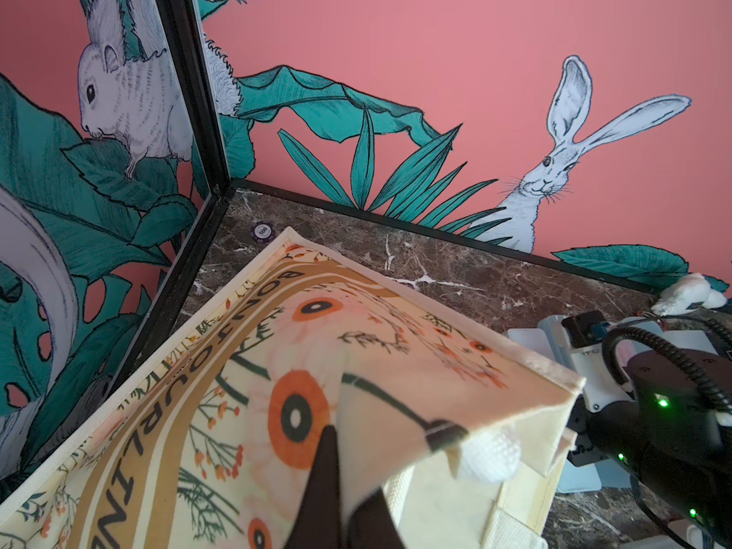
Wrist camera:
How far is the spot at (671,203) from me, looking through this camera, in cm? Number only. 51.0
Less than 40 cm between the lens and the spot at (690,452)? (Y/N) Y.
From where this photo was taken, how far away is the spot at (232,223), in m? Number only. 0.494
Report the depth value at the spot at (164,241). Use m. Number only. 0.445
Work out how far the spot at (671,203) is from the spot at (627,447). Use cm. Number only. 39.4
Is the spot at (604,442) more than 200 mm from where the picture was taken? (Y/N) Y.
